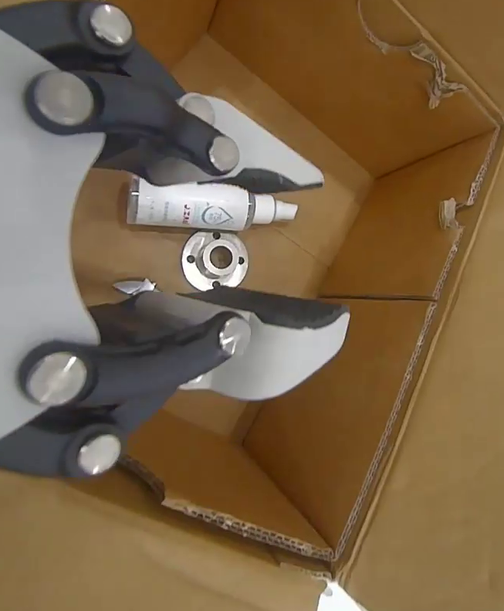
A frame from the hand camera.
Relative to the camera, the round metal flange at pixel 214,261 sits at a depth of 31.7 cm.
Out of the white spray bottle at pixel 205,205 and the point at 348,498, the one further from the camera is the white spray bottle at pixel 205,205.
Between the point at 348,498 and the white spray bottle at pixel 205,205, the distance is 21.5 cm.
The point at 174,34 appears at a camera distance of 25.3 cm.
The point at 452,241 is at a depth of 21.4 cm.
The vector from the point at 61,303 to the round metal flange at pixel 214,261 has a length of 25.5 cm.
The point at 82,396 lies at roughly 6.9 cm from the camera.
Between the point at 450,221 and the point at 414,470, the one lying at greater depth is the point at 450,221.
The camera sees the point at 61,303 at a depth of 6.5 cm.
